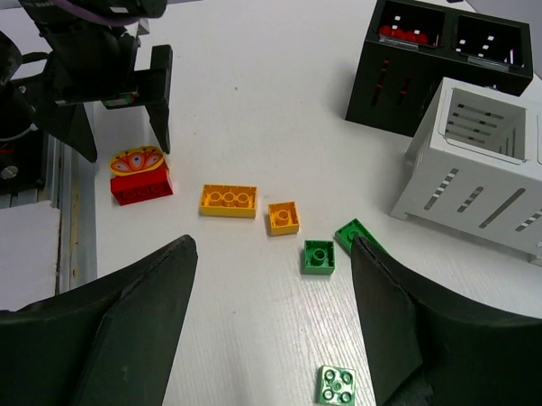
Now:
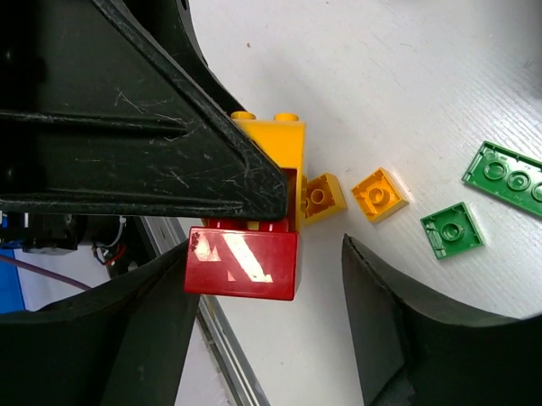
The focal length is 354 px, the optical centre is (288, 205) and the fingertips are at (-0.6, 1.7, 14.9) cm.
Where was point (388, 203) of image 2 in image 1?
[288, 223]
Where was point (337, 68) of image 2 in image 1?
[289, 138]
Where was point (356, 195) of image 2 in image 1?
[270, 209]
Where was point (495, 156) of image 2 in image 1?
[356, 228]
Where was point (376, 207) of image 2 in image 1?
[279, 223]
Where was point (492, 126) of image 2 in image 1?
[360, 215]
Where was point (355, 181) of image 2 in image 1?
[273, 201]
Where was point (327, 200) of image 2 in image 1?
[248, 202]
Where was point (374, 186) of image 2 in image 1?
[284, 209]
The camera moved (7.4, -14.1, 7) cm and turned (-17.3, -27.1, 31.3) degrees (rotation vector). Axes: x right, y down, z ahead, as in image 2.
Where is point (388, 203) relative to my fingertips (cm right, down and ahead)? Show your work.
Same point in image 1: (288, 223)
Lens distortion: small
Without the rotation = (288, 223) rotated by (17.3, 27.1, -31.3) degrees = (443, 59)
Disparity in y = 59 - 203 = -144 px
Pixels from centre = 59 - 205 = -146 px
Depth = (focal length × move down - pixels from centre × move ahead) / disparity = (354 × (-14.1) - (-146) × 7) / (-144) = (-4991.4 - (-1022)) / (-144) = -3969.4 / (-144) = 27.6 cm
Right of the camera = (x - centre x) × depth / focal length = (388 - 288) × 27.6 / 354 = 7.8 cm
Down from the camera = (y - centre y) × depth / focal length = (203 - 205) × 27.6 / 354 = -0.2 cm
Offset = (right, down, depth) - fingertips = (7.8, -0.2, 27.6) - (-0.6, 1.7, 14.9) = (8.4, -1.9, 12.7) cm
Between the fingers? no
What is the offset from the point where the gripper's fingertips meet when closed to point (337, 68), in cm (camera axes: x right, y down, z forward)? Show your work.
Same point in image 1: (289, 138)
Lens distortion: small
Without the rotation = (289, 138) rotated by (17.3, 27.1, -31.3) degrees = (393, -32)
Disparity in y = -32 - 68 = -100 px
Pixels from centre = -32 - 205 = -237 px
Depth = (focal length × move down - pixels from centre × move ahead) / disparity = (354 × (-14.1) - (-237) × 7) / (-100) = (-4991.4 - (-1659)) / (-100) = -3332.4 / (-100) = 33.3 cm
Right of the camera = (x - centre x) × depth / focal length = (337 - 288) × 33.3 / 354 = 4.6 cm
Down from the camera = (y - centre y) × depth / focal length = (68 - 205) × 33.3 / 354 = -12.9 cm
Offset = (right, down, depth) - fingertips = (4.6, -12.9, 33.3) - (-0.6, 1.7, 14.9) = (5.2, -14.6, 18.4) cm
Between the fingers? no
